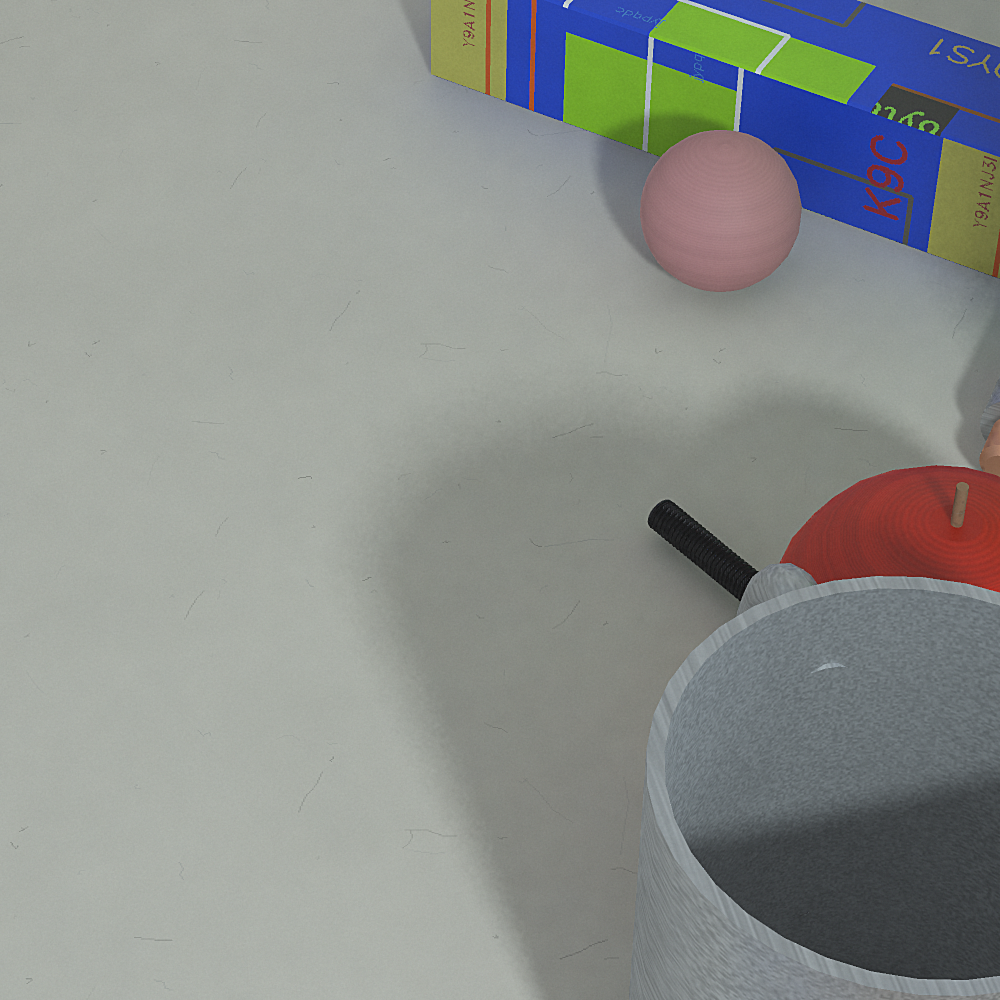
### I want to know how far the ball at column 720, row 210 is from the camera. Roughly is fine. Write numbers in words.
seventy-three centimetres

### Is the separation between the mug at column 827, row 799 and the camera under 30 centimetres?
nope

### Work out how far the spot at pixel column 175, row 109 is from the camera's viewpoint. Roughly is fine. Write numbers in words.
eighty-one centimetres

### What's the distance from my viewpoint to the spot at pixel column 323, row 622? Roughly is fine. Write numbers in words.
sixty-eight centimetres

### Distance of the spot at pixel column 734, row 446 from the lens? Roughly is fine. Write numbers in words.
seventy-two centimetres

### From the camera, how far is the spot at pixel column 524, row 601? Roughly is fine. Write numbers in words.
sixty-eight centimetres

